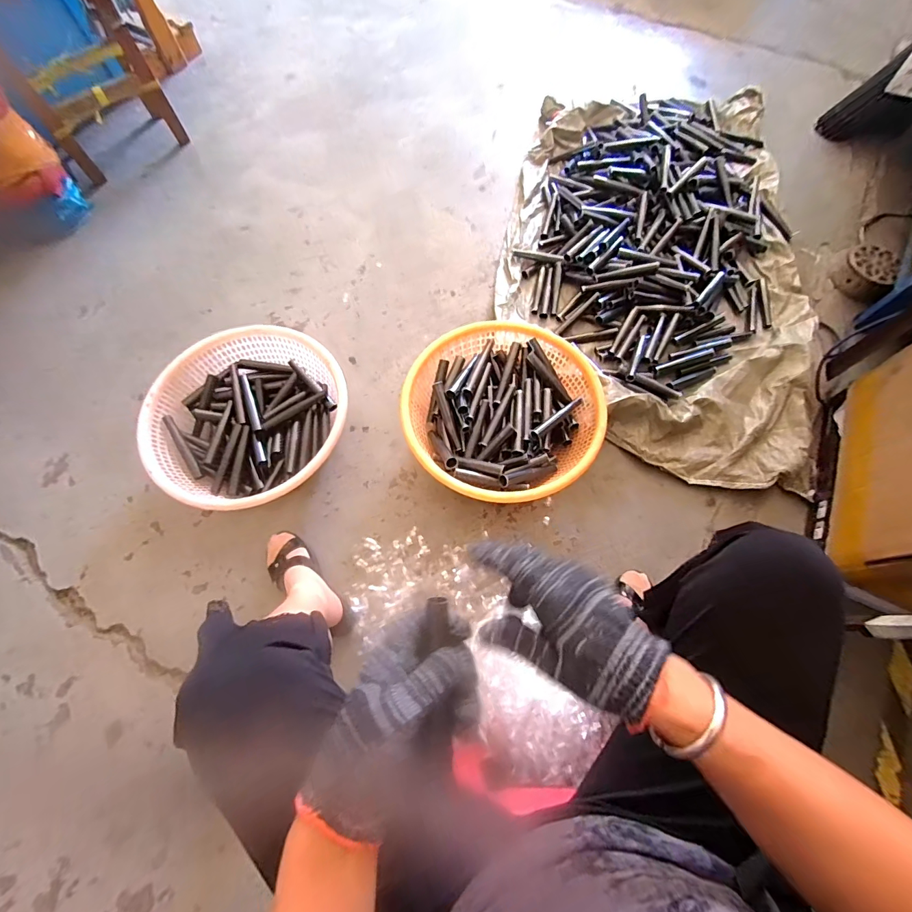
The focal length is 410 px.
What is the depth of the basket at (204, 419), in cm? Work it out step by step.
Edges: (137, 418), (346, 418)
Physical span ≈ 44.7 cm
Apparent span = 346 - 137 = 209 px
Depth = focal length * physical span / apparent span = 410 * 44.7 / 209 = 87.7 cm
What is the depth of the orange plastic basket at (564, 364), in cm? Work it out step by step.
Edges: (399, 412), (607, 412)
Physical span ≈ 44.9 cm
Apparent span = 607 - 399 = 208 px
Depth = focal length * physical span / apparent span = 410 * 44.9 / 208 = 88.5 cm
